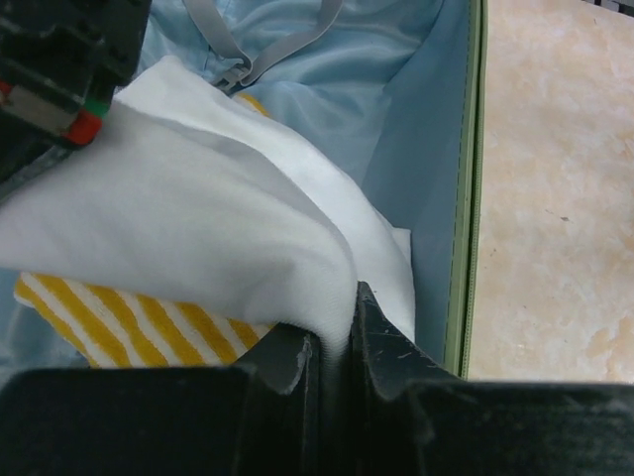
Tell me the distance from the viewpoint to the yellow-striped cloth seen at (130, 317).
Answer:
23.4 centimetres
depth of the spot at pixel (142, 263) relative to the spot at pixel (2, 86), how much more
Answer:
5.2 centimetres
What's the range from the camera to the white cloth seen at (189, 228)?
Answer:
11.5 centimetres
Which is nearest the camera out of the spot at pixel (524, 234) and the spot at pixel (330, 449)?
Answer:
The spot at pixel (330, 449)
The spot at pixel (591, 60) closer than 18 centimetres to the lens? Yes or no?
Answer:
No
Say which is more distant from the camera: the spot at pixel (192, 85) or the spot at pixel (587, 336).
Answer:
The spot at pixel (587, 336)
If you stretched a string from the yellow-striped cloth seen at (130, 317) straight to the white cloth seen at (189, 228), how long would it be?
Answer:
14.4 centimetres
